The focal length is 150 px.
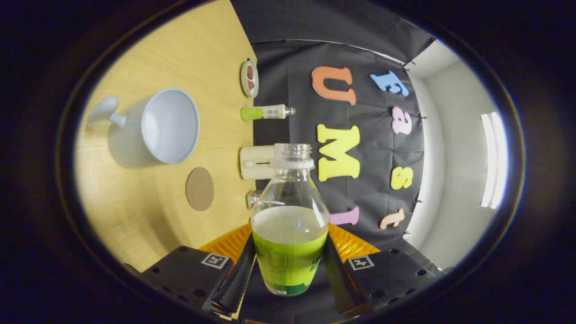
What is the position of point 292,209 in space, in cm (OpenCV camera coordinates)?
(0.0, 3.5, 9.5)

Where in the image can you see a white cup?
(159, 126)

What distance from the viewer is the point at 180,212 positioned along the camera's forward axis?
205 mm

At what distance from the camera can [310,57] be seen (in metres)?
0.666

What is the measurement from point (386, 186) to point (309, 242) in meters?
1.057

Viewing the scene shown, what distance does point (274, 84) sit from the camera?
701 millimetres

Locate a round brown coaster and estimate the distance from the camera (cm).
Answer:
(200, 189), 29.0 cm

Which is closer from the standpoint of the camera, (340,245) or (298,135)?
(340,245)

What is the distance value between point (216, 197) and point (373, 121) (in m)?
0.970

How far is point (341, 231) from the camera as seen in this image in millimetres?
111

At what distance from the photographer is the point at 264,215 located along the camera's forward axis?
0.097 m

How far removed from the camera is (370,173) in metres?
0.861

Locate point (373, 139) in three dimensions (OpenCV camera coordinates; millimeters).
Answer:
(526, -191, 821)

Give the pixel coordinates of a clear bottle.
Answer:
[289,211]

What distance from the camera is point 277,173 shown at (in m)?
0.106

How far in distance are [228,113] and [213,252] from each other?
0.484m

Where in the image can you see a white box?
(254,162)

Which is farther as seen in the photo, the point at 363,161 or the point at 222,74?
the point at 363,161

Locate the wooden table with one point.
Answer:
[148, 216]

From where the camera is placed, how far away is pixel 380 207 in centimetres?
90.4

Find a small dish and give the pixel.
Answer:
[249,78]

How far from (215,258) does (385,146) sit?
41.63 inches

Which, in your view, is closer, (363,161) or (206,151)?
(206,151)
